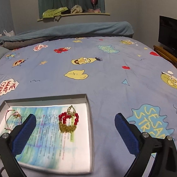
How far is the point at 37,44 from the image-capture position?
0.874 metres

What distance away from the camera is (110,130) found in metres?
0.210

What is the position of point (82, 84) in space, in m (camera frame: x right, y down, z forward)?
(-0.022, -0.013, 0.346)

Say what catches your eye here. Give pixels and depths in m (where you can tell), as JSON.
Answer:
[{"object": "shallow grey box", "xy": [47, 99], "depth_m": 0.261}, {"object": "blue cartoon-print quilt", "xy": [107, 82], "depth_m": 0.350}, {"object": "TV", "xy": [176, 34]}, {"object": "pink braided bracelet", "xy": [12, 118]}]

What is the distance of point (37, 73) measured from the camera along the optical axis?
16.95 inches

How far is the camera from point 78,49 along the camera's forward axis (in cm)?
66.1

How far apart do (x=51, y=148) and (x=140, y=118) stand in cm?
23.2

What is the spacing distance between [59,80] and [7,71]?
441mm

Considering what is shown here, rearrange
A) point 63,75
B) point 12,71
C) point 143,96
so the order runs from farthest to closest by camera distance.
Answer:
1. point 12,71
2. point 63,75
3. point 143,96

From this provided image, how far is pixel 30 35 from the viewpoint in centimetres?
89.1

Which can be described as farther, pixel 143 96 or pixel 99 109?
pixel 143 96

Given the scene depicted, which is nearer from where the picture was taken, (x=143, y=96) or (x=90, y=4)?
(x=143, y=96)

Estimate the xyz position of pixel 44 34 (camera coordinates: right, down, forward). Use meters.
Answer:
(-0.472, -0.619, 0.906)

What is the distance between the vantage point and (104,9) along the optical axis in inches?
64.72

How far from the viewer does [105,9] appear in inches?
64.39

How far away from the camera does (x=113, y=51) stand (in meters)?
0.586

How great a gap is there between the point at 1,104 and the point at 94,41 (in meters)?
0.817

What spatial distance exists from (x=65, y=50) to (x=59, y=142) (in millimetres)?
615
